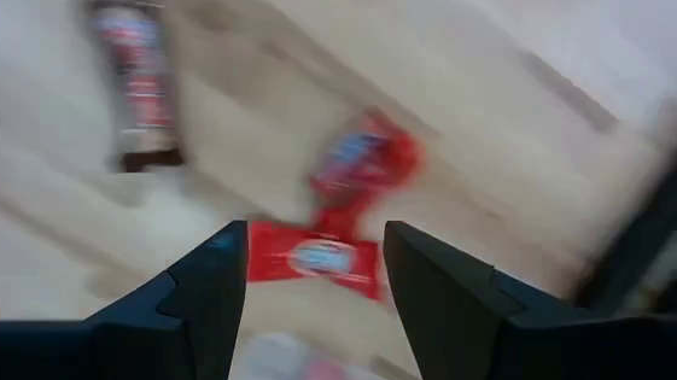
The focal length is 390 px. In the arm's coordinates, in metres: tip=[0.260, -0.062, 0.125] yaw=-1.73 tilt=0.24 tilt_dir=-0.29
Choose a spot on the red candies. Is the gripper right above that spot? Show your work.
Red candies: at (315, 255)
Where the gripper would land: (300, 181)
Error right in the image ≈ 0.008 m
Error up in the image ≈ -0.043 m
Image right, in the arm's axes = (cos(yaw), sin(yaw)) = (cos(-1.73), sin(-1.73)) = (-0.159, -0.987)
Image up, in the arm's axes = (-sin(yaw), cos(yaw)) = (0.987, -0.159)
Move = error right × image right + error up × image up = 0.008 × (-0.159, -0.987) + (-0.043) × (0.987, -0.159) = (-0.044, -0.001) m
New position = tip + move = (0.260, -0.062) + (-0.044, -0.001) = (0.216, -0.063) m
Distance to move = √((-0.044)² + (-0.001)²) = 0.044 m
Lined up (within 0.02 m)? 0.044 ≥ 0.02, so no
